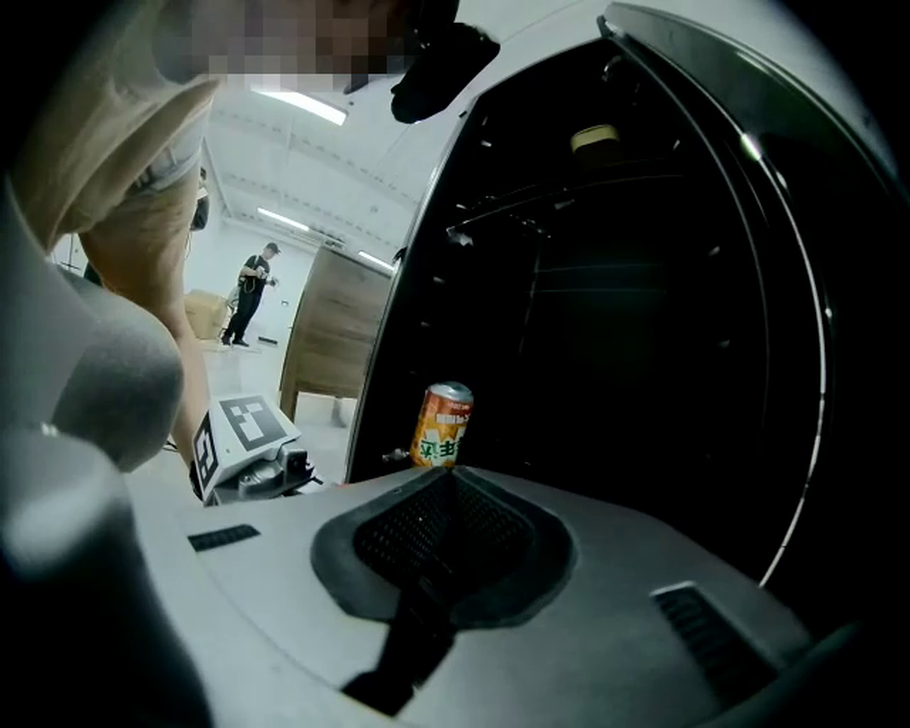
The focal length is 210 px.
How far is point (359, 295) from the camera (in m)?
0.829
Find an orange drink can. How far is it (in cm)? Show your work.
Location: (444, 423)
Edge pixels: (419, 418), (464, 432)
Size in pixels = sqrt((464 - 419)^2 + (432 - 418)^2) = 47 px
True size: about 5.6 cm
Depth = focal length * true size / size in pixels = 210 * 5.6 / 47 = 25.0 cm
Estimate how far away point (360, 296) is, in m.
0.834
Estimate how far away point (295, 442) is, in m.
0.174
